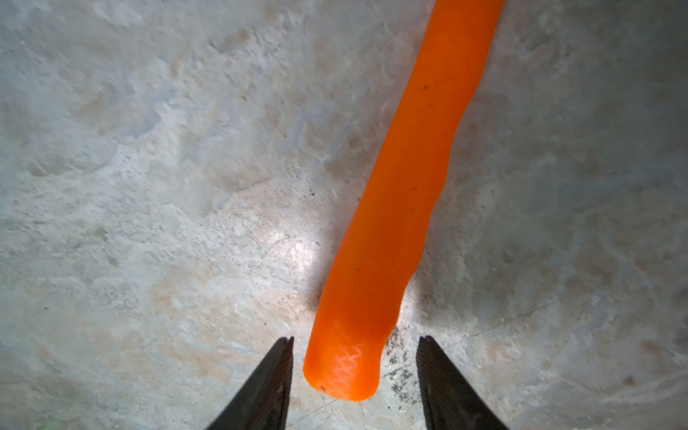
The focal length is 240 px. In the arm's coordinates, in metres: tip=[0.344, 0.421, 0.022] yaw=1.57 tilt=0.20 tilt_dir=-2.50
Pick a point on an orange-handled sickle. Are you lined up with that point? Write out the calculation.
Orange-handled sickle: pixel (448, 61)
Where the gripper would land: (351, 350)
Offset right in the image ≈ 0.025 m
Offset up in the image ≈ 0.094 m
Image right, in the arm's axes = (cos(yaw), sin(yaw)) = (cos(1.57), sin(1.57)) = (0.001, 1.000)
Image up, in the arm's axes = (-sin(yaw), cos(yaw)) = (-1.000, 0.001)
Move = offset right * image right + offset up * image up = 0.025 * (0.001, 1.000) + 0.094 * (-1.000, 0.001) = (-0.094, 0.025) m
Target = tip + move = (0.344, 0.421) + (-0.094, 0.025) = (0.250, 0.446) m
Distance to move = sqrt((-0.094)^2 + 0.025^2) = 0.097 m
Lined up (within 0.02 m)? 0.097 >= 0.02, so no
